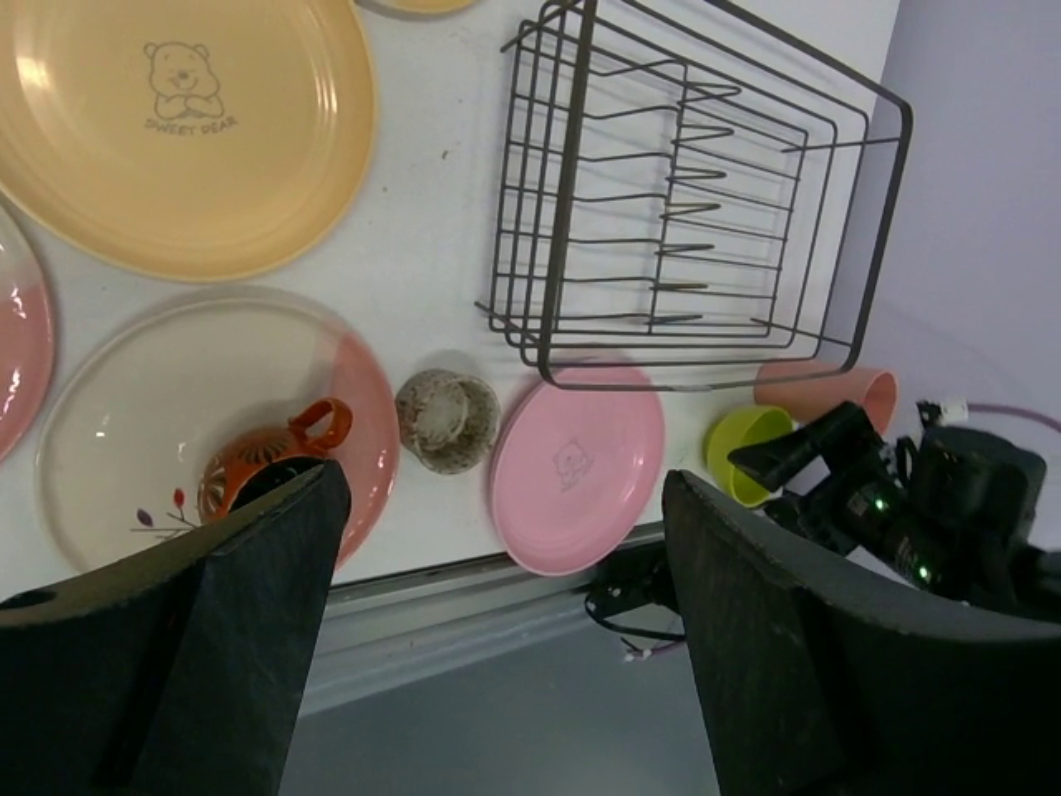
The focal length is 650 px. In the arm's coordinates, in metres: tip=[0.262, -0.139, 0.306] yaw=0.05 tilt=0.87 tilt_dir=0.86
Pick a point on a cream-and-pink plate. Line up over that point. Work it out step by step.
Cream-and-pink plate: at (116, 398)
Spot straight below the gripper: (197, 317)
Error right in the picture ≈ -0.046 m
Error up in the picture ≈ -0.040 m
Picture right, in the arm's axes = (cos(yaw), sin(yaw)) = (cos(0.05), sin(0.05)) = (0.999, 0.050)
Picture up, in the arm's axes = (-sin(yaw), cos(yaw)) = (-0.050, 0.999)
Move = error right × picture right + error up × picture up = -0.046 × (0.999, 0.050) + (-0.040) × (-0.050, 0.999) = (-0.044, -0.042) m
New position = tip + move = (0.262, -0.139) + (-0.044, -0.042) = (0.218, -0.181) m
Distance to move = √((-0.044)² + (-0.042)²) = 0.061 m
Lined up already (within 0.02 m)? 0.061 ≥ 0.02, so no
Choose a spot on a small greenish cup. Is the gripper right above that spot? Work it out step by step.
Small greenish cup: at (446, 418)
Spot straight below the gripper: (197, 317)
Error right in the picture ≈ 0.164 m
Error up in the picture ≈ -0.092 m
Picture right, in the arm's axes = (cos(yaw), sin(yaw)) = (cos(0.05), sin(0.05)) = (0.999, 0.050)
Picture up, in the arm's axes = (-sin(yaw), cos(yaw)) = (-0.050, 0.999)
Move = error right × picture right + error up × picture up = 0.164 × (0.999, 0.050) + (-0.092) × (-0.050, 0.999) = (0.168, -0.084) m
New position = tip + move = (0.262, -0.139) + (0.168, -0.084) = (0.430, -0.223) m
Distance to move = √(0.168² + (-0.084)²) = 0.188 m
Lined up (within 0.02 m)? 0.188 ≥ 0.02, so no
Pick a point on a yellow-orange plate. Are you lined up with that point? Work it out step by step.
Yellow-orange plate: at (183, 125)
Spot straight below the gripper: (197, 317)
Error right in the picture ≈ 0.005 m (as if seen from straight overhead; perspective puts the point's pixel left of the landing spot)
Error up in the picture ≈ 0.103 m
Picture right, in the arm's axes = (cos(yaw), sin(yaw)) = (cos(0.05), sin(0.05)) = (0.999, 0.050)
Picture up, in the arm's axes = (-sin(yaw), cos(yaw)) = (-0.050, 0.999)
Move = error right × picture right + error up × picture up = 0.005 × (0.999, 0.050) + 0.103 × (-0.050, 0.999) = (0.000, 0.103) m
New position = tip + move = (0.262, -0.139) + (0.000, 0.103) = (0.262, -0.036) m
Distance to move = √(0.000² + 0.103²) = 0.103 m
Lined up (within 0.02 m)? 0.103 ≥ 0.02, so no
